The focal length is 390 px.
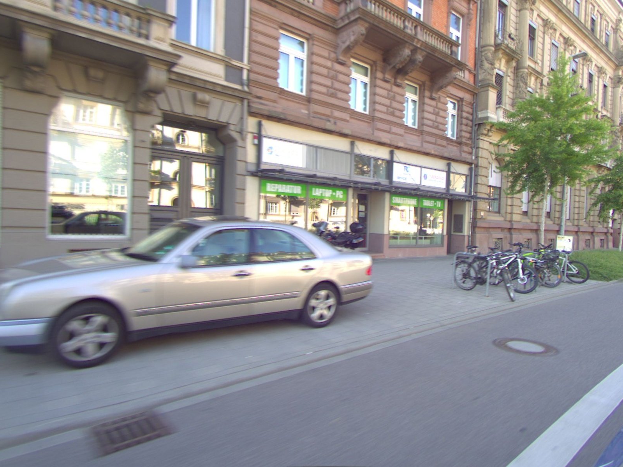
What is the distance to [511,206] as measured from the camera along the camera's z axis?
20604mm

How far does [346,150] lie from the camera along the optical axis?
13.3m

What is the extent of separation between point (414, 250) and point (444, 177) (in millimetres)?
3645

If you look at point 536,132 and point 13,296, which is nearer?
point 13,296

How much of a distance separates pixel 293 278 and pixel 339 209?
899 cm

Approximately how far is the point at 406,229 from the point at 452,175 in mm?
4421

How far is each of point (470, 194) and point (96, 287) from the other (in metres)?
15.0

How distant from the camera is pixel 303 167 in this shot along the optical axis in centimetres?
1231

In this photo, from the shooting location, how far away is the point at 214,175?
12.3 m

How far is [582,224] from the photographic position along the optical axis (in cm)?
2662

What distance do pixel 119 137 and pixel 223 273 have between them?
21.7 feet

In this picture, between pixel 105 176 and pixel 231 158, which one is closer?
pixel 105 176

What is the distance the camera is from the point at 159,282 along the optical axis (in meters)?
4.21

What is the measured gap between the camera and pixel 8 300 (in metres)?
3.57

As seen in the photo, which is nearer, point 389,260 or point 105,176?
point 105,176

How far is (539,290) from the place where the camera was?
29.0 feet

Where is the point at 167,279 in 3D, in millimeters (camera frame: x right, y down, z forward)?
(-1554, 476, 4271)

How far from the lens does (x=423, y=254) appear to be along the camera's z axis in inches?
634

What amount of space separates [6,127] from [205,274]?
21.5 feet

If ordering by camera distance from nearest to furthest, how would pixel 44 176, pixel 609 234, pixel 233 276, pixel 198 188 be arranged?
pixel 233 276 < pixel 44 176 < pixel 198 188 < pixel 609 234

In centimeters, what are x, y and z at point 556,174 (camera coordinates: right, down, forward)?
(921, -213, 1407)

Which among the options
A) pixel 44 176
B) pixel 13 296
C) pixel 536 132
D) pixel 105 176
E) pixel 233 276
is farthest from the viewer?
pixel 536 132

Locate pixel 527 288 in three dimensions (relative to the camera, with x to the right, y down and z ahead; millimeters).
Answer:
(5231, 1284, 9145)
